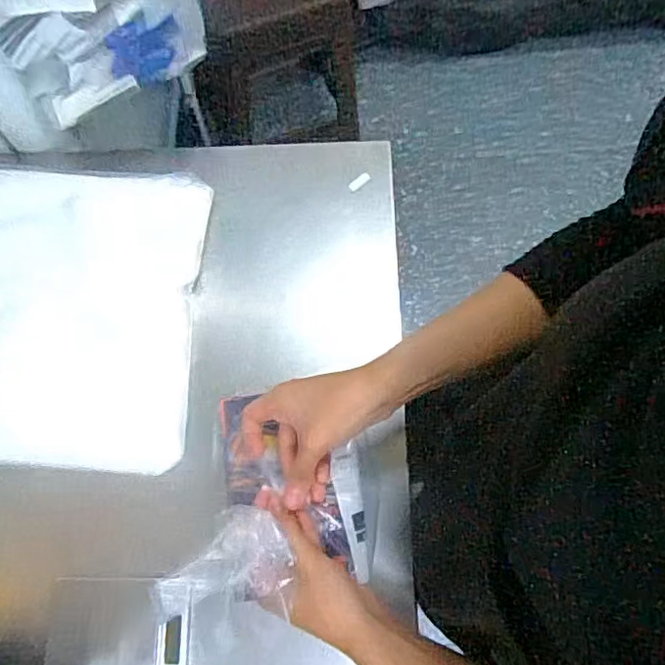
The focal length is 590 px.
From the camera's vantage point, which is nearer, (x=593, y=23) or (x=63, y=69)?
(x=63, y=69)

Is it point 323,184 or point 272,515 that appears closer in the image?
point 272,515

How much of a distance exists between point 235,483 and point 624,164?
1461 mm

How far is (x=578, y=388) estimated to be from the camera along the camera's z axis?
0.444 m

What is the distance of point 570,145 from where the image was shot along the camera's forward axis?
5.270 feet

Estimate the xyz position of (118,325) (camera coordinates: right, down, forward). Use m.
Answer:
(-0.213, -0.006, 0.582)

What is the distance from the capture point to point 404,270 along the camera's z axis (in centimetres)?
148.3

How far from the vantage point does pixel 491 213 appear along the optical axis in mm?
1552

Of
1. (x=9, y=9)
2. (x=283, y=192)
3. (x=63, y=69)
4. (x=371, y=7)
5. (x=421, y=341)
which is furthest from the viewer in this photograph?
(x=371, y=7)

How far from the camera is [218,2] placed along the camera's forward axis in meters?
1.447

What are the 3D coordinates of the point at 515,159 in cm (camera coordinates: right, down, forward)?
(47.3, -44.4, 159.8)

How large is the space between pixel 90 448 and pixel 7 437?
7.4 cm

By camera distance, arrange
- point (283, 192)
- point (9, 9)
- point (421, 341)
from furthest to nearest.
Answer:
point (283, 192)
point (9, 9)
point (421, 341)

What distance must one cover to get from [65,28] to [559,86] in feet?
4.832

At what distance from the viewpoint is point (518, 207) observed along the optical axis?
1.551 meters

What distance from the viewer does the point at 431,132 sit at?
1623 mm

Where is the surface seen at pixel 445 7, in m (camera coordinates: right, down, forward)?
(0.282, -0.816, 1.592)

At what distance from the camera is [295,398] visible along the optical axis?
45.2 centimetres

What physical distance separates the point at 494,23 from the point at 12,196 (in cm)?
144.1

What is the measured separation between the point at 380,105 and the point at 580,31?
0.573m

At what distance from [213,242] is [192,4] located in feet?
0.735

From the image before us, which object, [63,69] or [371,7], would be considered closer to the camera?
[63,69]

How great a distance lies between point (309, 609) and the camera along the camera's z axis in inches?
15.72
